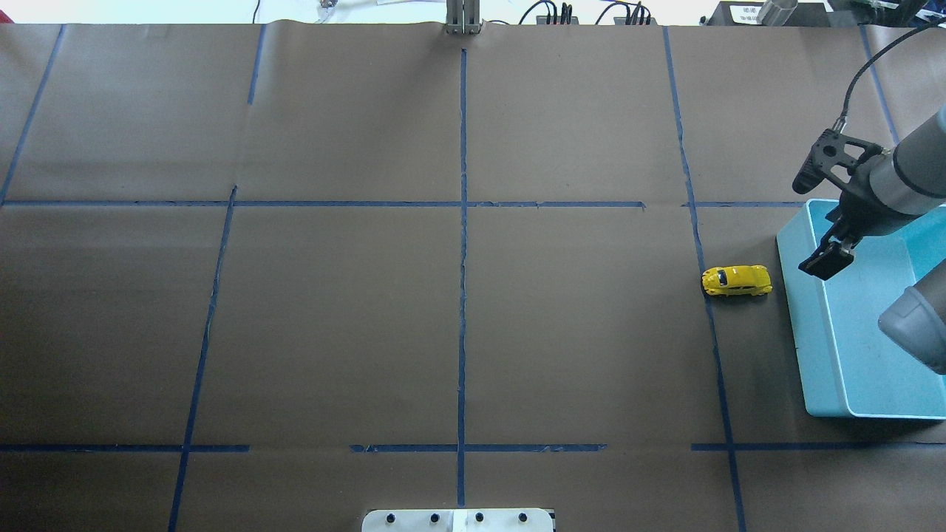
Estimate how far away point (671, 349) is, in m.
0.815
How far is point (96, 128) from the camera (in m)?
0.943
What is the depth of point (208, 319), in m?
0.822
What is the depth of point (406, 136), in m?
0.945
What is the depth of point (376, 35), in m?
1.029
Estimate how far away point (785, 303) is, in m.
0.833
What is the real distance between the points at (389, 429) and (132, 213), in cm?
58.2
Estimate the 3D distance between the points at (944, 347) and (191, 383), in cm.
92.2
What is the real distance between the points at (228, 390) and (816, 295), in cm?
88.5
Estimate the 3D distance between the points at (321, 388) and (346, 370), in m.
0.046
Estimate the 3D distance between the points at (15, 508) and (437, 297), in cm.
65.2
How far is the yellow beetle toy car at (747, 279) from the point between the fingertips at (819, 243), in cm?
11.3
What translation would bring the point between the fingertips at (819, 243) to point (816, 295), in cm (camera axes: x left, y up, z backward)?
-1.0, -7.4, -2.3
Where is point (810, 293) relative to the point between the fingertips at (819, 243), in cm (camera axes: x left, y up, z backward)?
-1.4, -7.3, -4.3
